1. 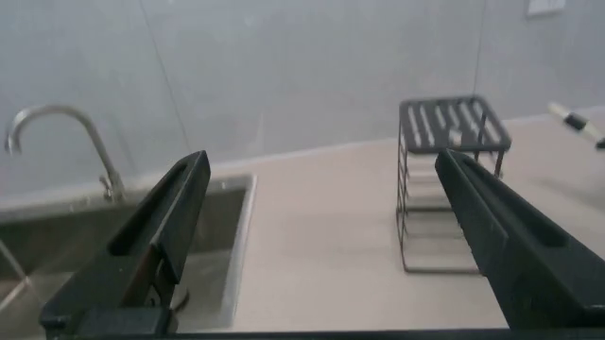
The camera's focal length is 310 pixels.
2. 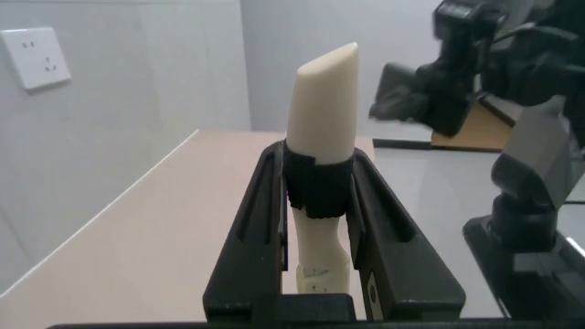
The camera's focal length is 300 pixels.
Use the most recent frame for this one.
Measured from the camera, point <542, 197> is 43.1 centimetres away.
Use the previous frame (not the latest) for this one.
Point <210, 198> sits 75.4 centimetres from the camera.
